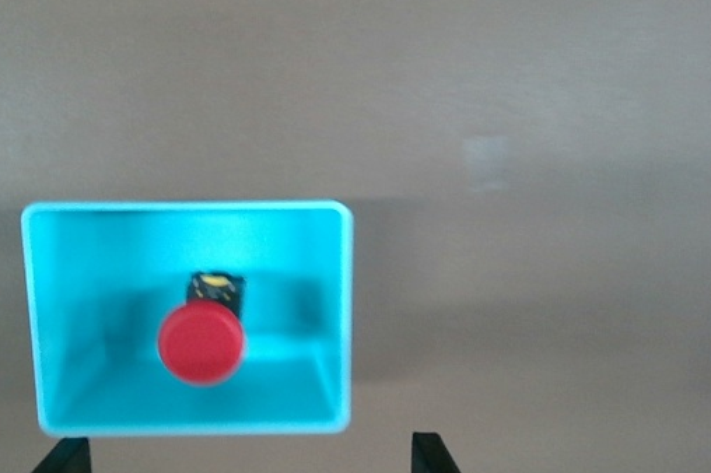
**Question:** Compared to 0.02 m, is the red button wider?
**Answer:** Yes

